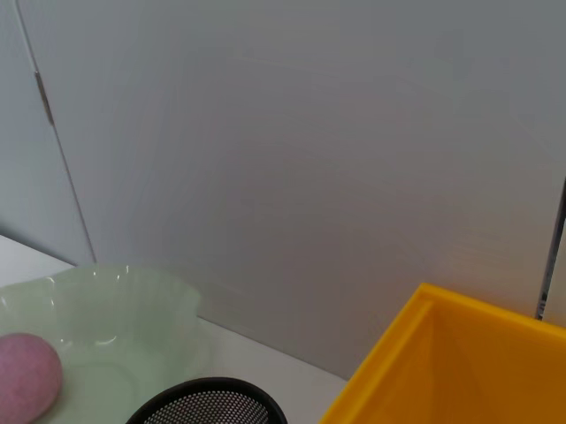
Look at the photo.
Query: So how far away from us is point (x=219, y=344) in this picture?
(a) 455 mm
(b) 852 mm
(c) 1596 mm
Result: a
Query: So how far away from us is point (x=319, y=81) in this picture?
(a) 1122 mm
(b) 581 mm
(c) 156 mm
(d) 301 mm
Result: d
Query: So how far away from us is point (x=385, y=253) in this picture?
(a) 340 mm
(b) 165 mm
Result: a
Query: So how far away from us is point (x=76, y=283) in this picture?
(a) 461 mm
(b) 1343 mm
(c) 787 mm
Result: a
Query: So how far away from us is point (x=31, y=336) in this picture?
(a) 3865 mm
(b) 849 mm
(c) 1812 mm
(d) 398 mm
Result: d
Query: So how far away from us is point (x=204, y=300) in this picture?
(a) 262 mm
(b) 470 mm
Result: b
